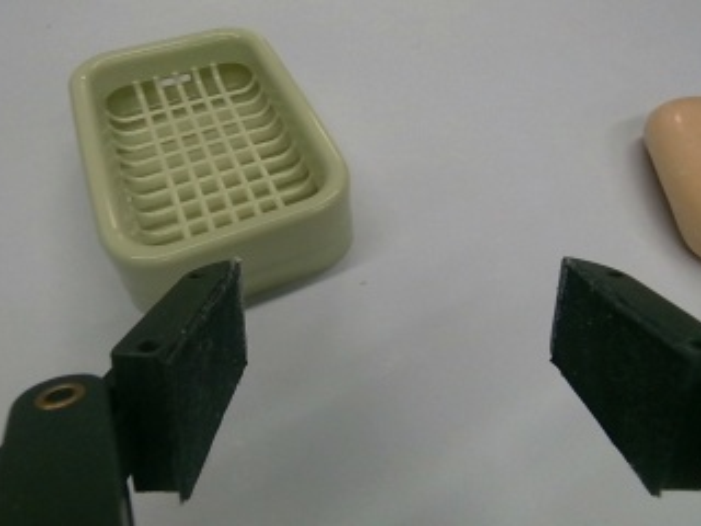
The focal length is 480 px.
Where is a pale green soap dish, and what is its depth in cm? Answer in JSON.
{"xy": [215, 169], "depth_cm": 18.8}
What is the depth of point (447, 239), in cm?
19.1
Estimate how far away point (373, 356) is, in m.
0.161
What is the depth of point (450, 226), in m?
0.194
